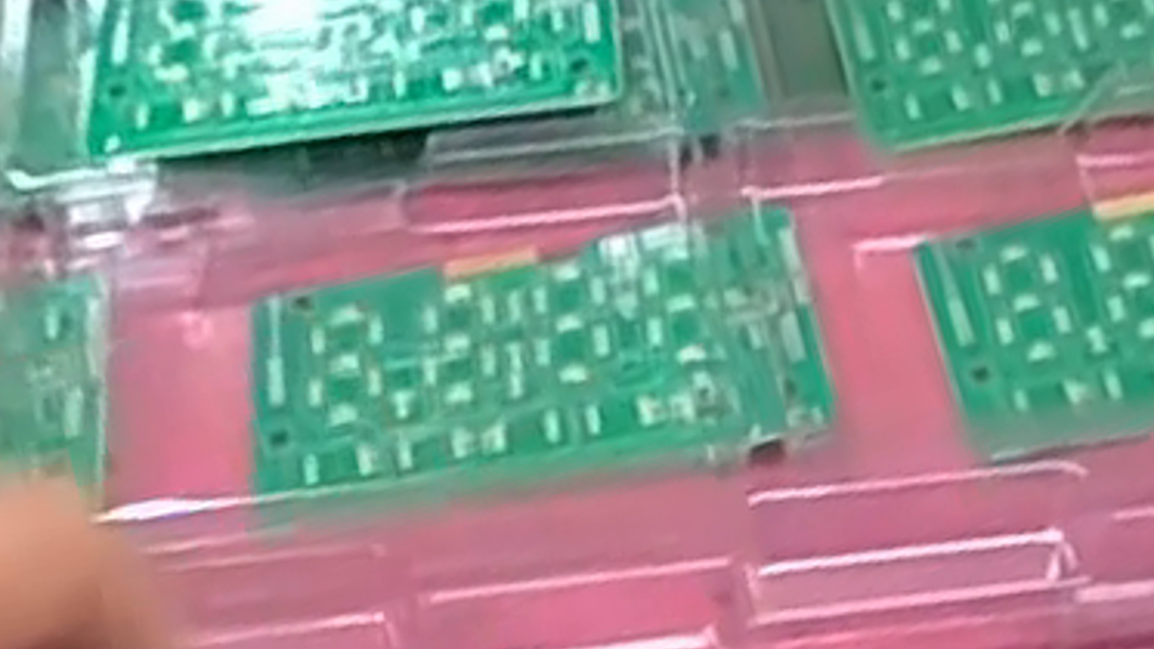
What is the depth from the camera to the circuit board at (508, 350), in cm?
32.4
